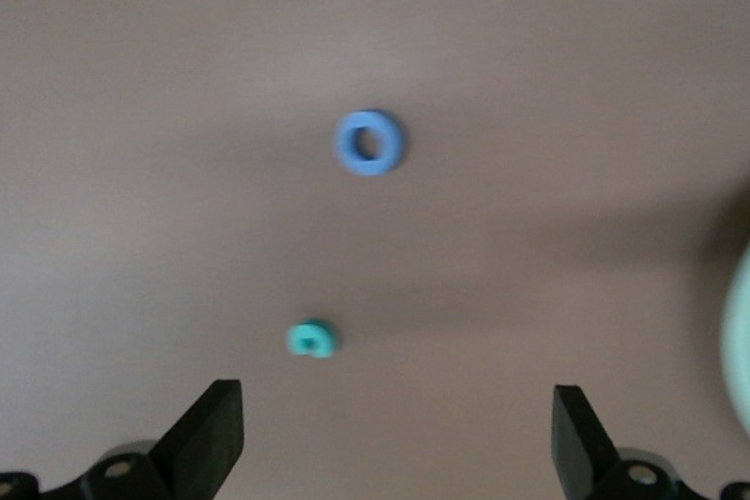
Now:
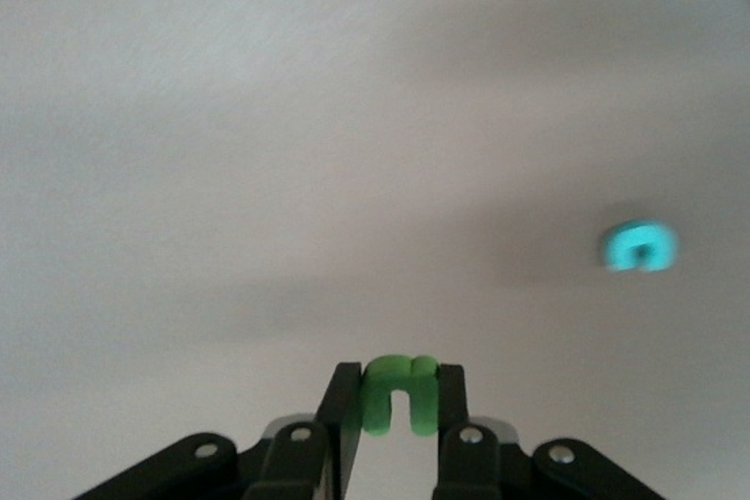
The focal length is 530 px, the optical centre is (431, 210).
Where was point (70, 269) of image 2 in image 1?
out of view
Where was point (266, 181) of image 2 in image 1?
[67, 280]
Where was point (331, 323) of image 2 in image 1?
[113, 369]
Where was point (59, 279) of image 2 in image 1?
out of view
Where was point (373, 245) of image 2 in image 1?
[123, 324]
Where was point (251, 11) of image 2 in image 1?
[43, 186]
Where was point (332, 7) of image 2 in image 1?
[77, 186]
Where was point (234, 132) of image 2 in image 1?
[48, 251]
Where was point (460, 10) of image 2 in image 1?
[135, 191]
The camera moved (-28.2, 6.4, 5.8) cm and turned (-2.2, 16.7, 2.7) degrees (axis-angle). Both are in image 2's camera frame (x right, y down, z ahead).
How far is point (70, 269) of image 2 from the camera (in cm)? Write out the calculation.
Same point in image 1: out of view, so can't triangulate
Depth: about 24.1 cm
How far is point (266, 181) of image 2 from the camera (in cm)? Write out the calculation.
Same point in image 1: (67, 280)
Lens distortion: small
With the camera's turn undone = (67, 280) rotated by (2.2, -16.7, -2.7) degrees = (-219, 304)
Shift in x = -219 - 266 = -485 px
Pixels from centre = -219 - 431 = -650 px
Depth = (focal length * move right - pixels from centre * move ahead) / shift = (530 * (-28.2) - (-650) * 5.8) / (-485) = (-14946 - (-3770)) / (-485) = -11176 / (-485) = 23.0 cm
